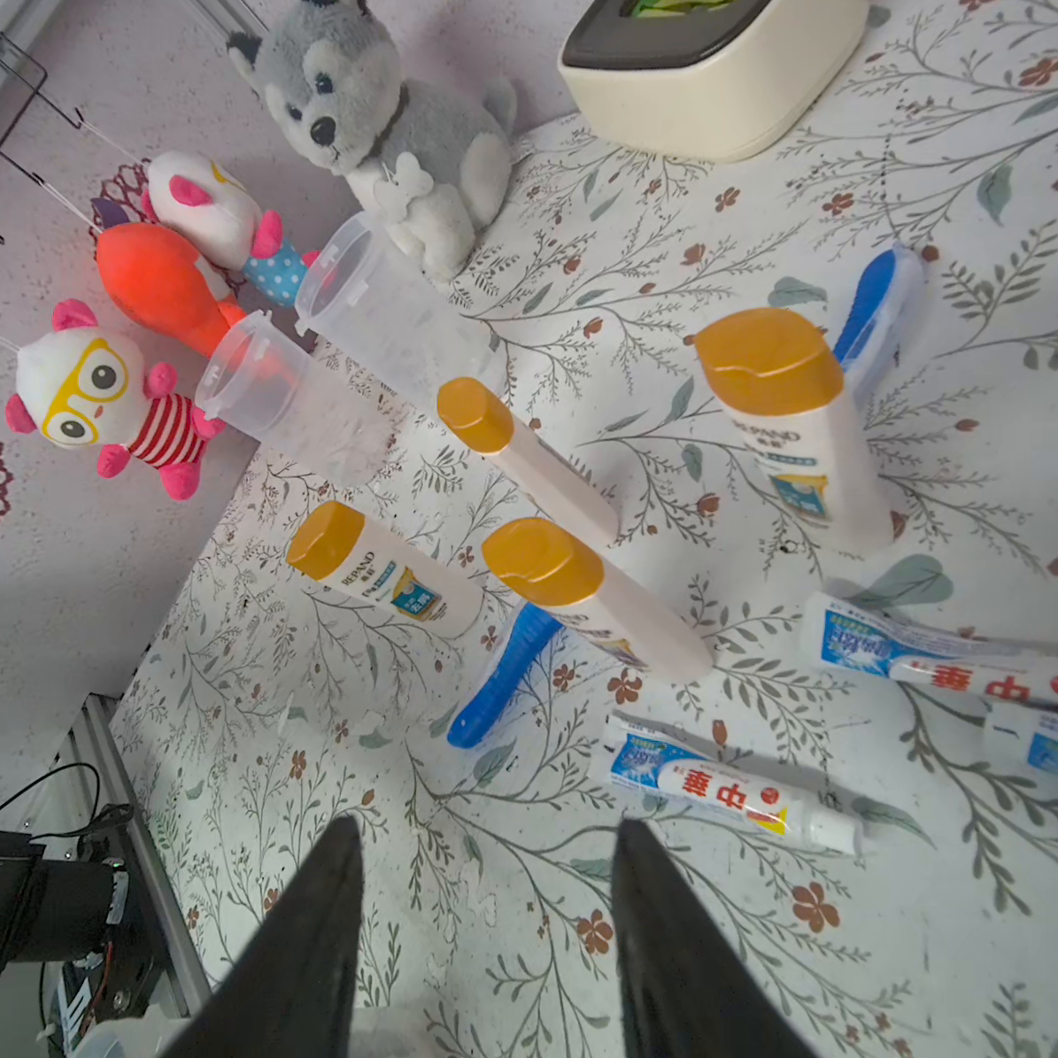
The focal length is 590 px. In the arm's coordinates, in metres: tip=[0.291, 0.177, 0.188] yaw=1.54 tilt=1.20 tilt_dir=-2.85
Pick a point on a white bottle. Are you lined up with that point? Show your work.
White bottle: pixel (478, 420)
Where the gripper would land, going straight down: (806, 923)
Error right in the image ≈ -0.050 m
Error up in the image ≈ 0.162 m
Image right, in the arm's axes = (cos(yaw), sin(yaw)) = (cos(1.54), sin(1.54)) = (0.031, 1.000)
Image up, in the arm's axes = (-sin(yaw), cos(yaw)) = (-1.000, 0.031)
Move = error right × image right + error up × image up = -0.050 × (0.031, 1.000) + 0.162 × (-1.000, 0.031) = (-0.164, -0.045) m
Goal = tip + move = (0.291, 0.177) + (-0.164, -0.045) = (0.127, 0.132) m
Length of the move = √((-0.164)² + (-0.045)²) = 0.170 m
Lined up (within 0.02 m)? 0.170 ≥ 0.02, so no
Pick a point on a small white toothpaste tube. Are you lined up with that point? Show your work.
Small white toothpaste tube: pixel (655, 766)
Where the gripper would land, going straight down: (806, 923)
Error right in the image ≈ -0.041 m
Error up in the image ≈ 0.053 m
Image right, in the arm's axes = (cos(yaw), sin(yaw)) = (cos(1.54), sin(1.54)) = (0.031, 1.000)
Image up, in the arm's axes = (-sin(yaw), cos(yaw)) = (-1.000, 0.031)
Move = error right × image right + error up × image up = -0.041 × (0.031, 1.000) + 0.053 × (-1.000, 0.031) = (-0.054, -0.039) m
Goal = tip + move = (0.291, 0.177) + (-0.054, -0.039) = (0.237, 0.138) m
Length of the move = √((-0.054)² + (-0.039)²) = 0.067 m
Lined up (within 0.02 m)? 0.067 ≥ 0.02, so no
